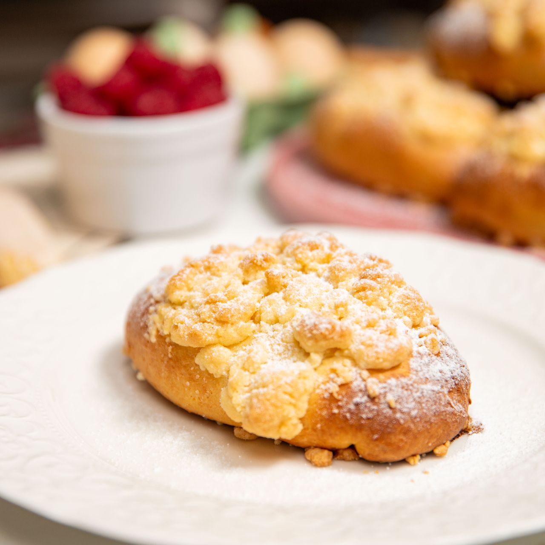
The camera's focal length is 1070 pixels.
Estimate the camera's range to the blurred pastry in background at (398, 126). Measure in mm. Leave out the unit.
503
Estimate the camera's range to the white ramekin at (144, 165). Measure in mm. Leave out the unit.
477
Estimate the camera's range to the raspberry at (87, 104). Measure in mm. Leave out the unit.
473
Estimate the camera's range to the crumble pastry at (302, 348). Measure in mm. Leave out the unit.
332
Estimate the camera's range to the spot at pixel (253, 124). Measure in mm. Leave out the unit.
590
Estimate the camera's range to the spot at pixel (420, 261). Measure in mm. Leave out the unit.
423
